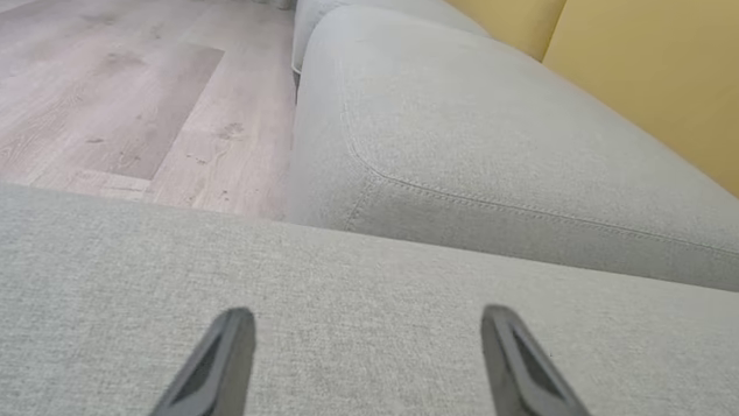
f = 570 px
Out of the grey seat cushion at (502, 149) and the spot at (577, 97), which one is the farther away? The spot at (577, 97) is the more distant one.
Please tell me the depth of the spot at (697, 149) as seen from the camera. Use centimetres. I'd estimate 91.5 centimetres.
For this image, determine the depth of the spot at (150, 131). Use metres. Looks like 1.352 metres.
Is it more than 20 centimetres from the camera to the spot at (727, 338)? Yep.
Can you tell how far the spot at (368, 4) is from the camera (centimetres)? Roughly 161.0 centimetres.
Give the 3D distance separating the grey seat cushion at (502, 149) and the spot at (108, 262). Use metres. About 0.458 metres, straight-line.
